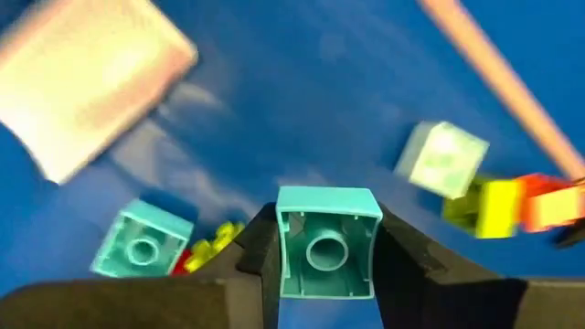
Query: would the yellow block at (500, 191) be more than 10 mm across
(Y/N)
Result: Y
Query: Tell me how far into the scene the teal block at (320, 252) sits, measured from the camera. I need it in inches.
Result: Seen from the camera, the teal block at (320, 252) lies at a depth of 3.7 in.
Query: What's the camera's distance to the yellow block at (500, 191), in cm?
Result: The z-distance from the camera to the yellow block at (500, 191) is 15.1 cm.
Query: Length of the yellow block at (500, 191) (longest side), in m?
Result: Along its longest axis, the yellow block at (500, 191) measures 0.031 m.
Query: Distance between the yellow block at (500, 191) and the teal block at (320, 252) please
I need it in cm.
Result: Straight-line distance, the yellow block at (500, 191) to the teal block at (320, 252): 11.4 cm.
